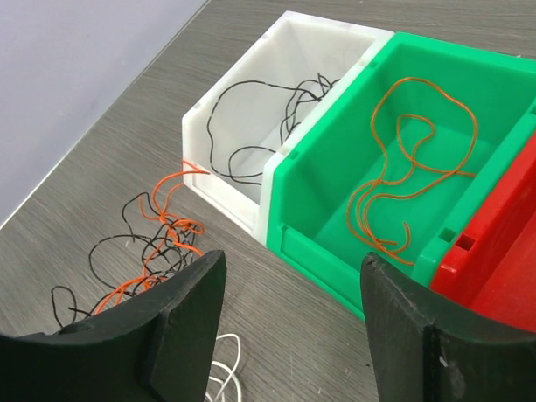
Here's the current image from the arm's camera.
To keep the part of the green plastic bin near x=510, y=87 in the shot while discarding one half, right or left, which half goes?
left
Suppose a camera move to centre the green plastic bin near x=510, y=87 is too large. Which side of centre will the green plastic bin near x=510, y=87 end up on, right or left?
left
